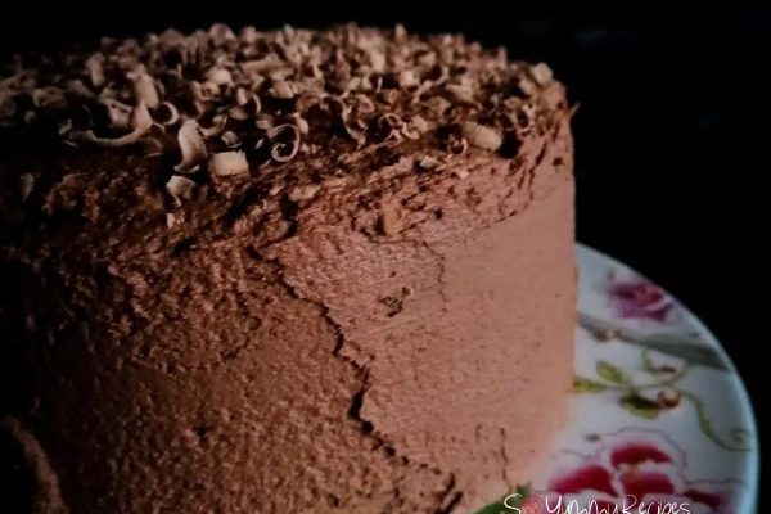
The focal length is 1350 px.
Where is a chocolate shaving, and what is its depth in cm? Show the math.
Pixel: (190, 147)
Edges: (190, 171), (192, 120)
Apparent size = sqrt((192 - 190)**2 + (171 - 120)**2) = 51 px
Physical size ~ 1.6 cm
Depth = focal length * physical size / apparent size = 1350 * 1.6 / 51 = 42.4 cm
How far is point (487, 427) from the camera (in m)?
0.458
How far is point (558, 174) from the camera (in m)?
0.467
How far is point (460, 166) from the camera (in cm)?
43.0
